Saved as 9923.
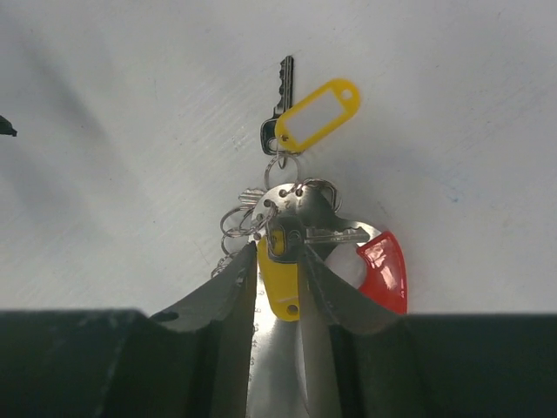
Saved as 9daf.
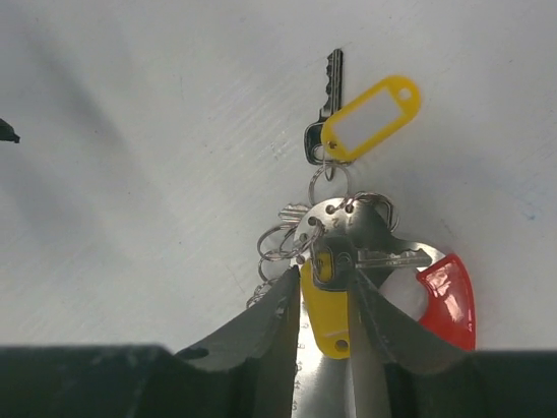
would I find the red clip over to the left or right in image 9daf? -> right
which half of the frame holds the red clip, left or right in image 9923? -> right
